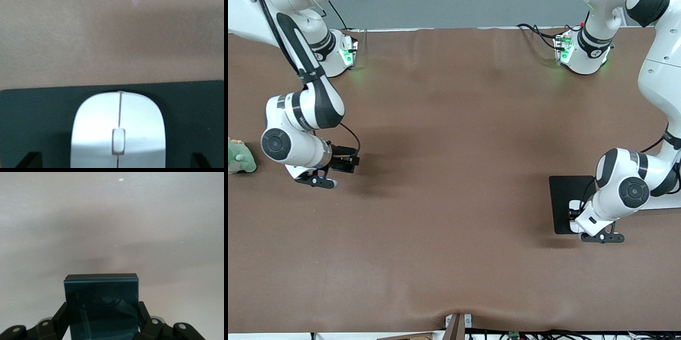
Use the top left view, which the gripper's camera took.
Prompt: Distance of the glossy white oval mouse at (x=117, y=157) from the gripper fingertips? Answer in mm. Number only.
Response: 20

